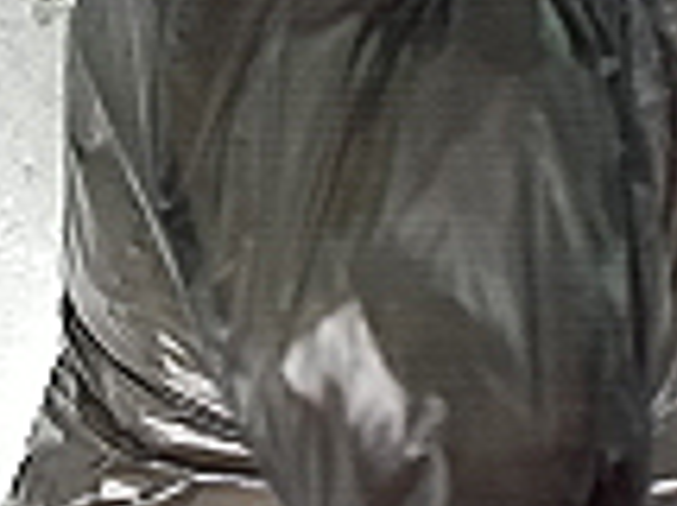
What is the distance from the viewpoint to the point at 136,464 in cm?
14.5

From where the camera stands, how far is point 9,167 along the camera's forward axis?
2.054 feet

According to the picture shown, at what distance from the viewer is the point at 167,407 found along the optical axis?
0.14 meters

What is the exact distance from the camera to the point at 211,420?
0.450ft

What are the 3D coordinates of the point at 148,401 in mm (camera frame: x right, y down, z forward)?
(-47, 37, 143)

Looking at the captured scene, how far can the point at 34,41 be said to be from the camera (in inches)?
24.95

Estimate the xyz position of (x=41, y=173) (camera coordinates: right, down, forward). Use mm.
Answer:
(-324, -86, 633)

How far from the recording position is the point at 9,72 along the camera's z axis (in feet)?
2.05

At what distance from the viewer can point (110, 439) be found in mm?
149

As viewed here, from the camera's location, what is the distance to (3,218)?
2.058ft

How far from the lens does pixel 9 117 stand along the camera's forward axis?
24.61 inches

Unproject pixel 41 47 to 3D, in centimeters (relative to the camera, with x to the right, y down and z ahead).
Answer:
(-32.5, -22.5, 63.5)

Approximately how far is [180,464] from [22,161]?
0.59 meters

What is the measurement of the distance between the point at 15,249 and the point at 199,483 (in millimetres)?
587
